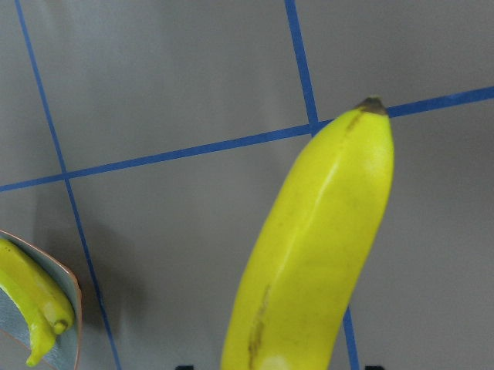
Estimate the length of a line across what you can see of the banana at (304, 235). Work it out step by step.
Physical size ≈ 3.8 cm
Opposite edges: (265, 221), (366, 258)
Size in the image = √((366 - 265)² + (258 - 221)²) = 108 px
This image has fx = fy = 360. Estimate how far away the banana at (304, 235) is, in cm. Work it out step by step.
Distance = focal length · physical size / size in the image = 360 · 3.8 / 108 = 12.7 cm
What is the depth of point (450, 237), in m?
0.335
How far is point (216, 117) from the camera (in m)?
0.416
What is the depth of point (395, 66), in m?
0.325
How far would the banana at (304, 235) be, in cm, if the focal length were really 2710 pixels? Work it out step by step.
Distance = focal length · physical size / size in the image = 2710 · 3.8 / 108 = 95.4 cm
